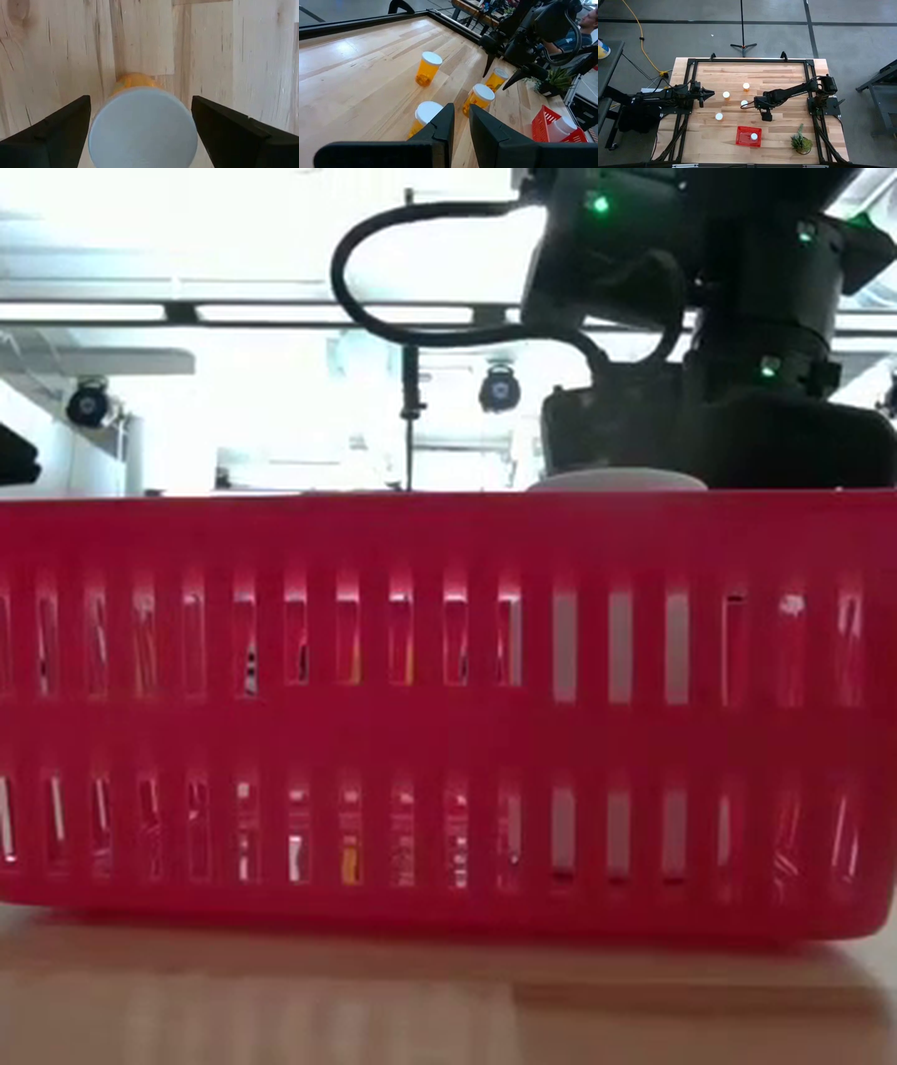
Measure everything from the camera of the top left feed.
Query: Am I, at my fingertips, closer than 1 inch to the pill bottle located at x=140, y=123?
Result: no
